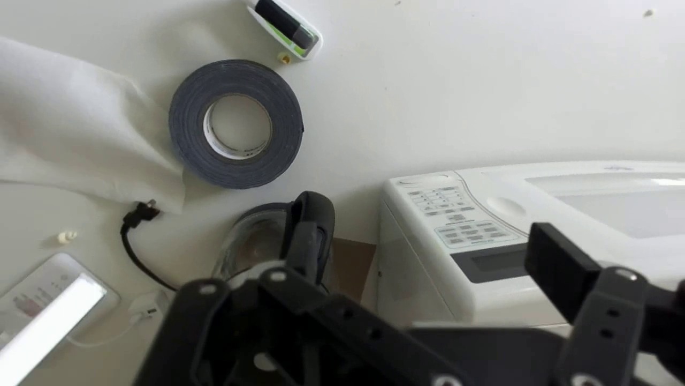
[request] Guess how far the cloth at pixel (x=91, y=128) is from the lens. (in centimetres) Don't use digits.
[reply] forty-six centimetres
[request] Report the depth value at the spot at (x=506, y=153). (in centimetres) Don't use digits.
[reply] fifty-six centimetres
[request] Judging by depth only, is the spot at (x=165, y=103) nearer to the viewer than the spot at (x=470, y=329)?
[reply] nope
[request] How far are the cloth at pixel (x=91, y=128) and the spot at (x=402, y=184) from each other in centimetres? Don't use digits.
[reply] thirty-eight centimetres
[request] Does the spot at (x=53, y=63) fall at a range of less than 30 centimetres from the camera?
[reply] nope
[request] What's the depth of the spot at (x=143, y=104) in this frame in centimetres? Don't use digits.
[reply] forty-eight centimetres
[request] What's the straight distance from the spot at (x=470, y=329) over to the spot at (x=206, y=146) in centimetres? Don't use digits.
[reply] forty-two centimetres
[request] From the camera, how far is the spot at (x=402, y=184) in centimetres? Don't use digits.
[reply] fifty centimetres
